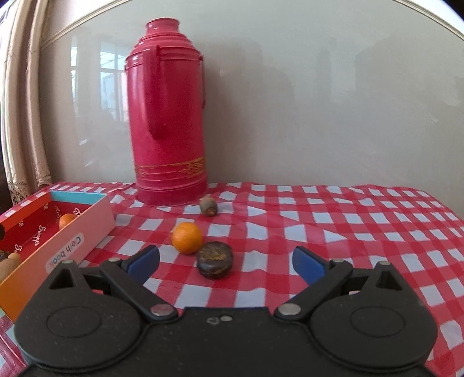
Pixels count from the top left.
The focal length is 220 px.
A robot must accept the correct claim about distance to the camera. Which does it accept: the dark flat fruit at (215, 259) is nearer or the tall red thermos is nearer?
The dark flat fruit is nearer
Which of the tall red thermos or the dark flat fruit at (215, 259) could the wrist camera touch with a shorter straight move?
The dark flat fruit
